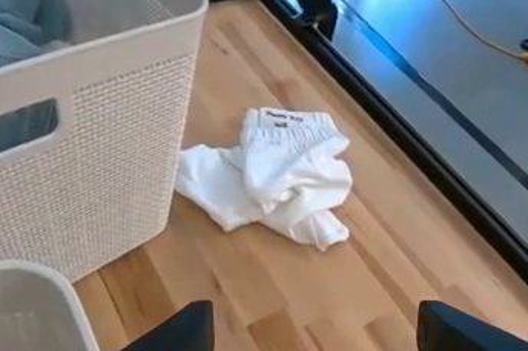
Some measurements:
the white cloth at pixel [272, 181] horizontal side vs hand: Left
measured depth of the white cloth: 47.1 centimetres
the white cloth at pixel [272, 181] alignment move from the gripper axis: Left: 1.8 centimetres, down: 6.3 centimetres
